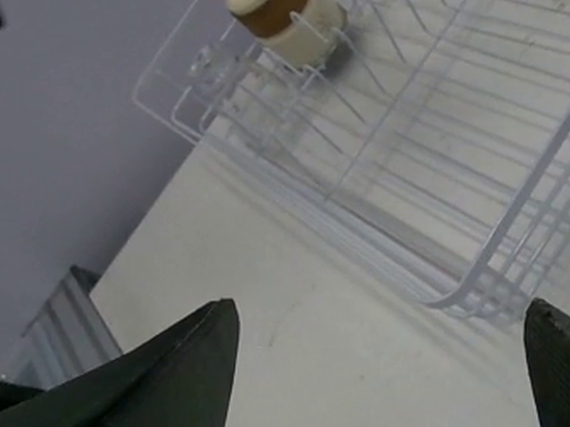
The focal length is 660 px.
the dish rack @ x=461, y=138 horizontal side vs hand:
Right
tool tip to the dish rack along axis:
28.1 centimeters
